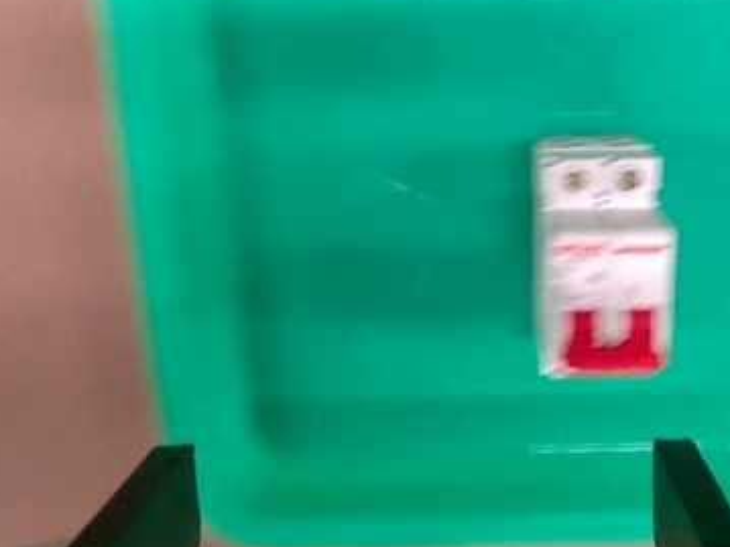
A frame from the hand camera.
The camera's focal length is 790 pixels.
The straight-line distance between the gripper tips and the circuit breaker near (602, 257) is 9.3 centimetres.
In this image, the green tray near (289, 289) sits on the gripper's left.
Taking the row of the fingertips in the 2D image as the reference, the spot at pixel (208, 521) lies below it.
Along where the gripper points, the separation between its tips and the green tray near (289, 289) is 14.7 centimetres.
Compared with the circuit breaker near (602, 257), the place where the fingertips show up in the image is lower.
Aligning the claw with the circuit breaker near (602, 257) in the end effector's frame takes 4.9 centimetres to the right and 2.5 centimetres up.
